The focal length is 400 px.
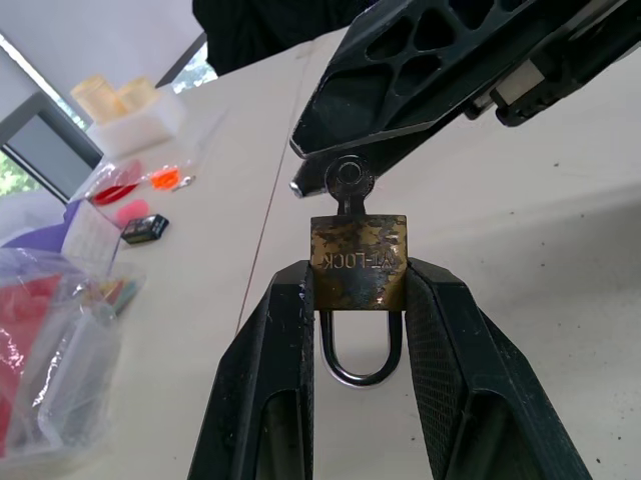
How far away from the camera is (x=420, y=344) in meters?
0.08

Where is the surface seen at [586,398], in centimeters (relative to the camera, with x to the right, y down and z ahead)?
(12.1, 7.2, 17.7)

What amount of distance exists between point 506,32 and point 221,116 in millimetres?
549

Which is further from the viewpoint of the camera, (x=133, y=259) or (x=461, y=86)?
(x=133, y=259)

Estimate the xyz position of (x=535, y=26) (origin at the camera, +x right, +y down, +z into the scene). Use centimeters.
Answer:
(4.1, -4.1, 7.5)

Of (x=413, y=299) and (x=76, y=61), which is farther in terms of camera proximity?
(x=76, y=61)

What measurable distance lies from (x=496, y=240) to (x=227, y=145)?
0.36 meters

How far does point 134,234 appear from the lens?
404 millimetres

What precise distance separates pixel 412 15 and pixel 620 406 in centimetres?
18.8

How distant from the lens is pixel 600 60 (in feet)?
0.30

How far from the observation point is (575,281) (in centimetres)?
21.4

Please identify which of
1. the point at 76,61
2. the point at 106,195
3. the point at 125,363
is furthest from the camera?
the point at 76,61

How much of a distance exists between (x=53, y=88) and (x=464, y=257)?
2.971ft

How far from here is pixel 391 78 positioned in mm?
80

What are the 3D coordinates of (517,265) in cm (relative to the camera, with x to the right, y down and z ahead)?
(11.7, 1.5, 23.4)

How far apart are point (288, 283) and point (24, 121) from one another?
81.7cm

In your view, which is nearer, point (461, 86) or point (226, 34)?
point (461, 86)

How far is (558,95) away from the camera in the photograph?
100mm

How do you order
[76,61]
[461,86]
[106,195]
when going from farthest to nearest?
[76,61] → [106,195] → [461,86]

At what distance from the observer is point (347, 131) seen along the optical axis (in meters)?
0.09

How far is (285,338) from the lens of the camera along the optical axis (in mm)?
67

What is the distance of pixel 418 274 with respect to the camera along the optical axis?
3.53 inches

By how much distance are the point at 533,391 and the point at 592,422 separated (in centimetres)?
15.1
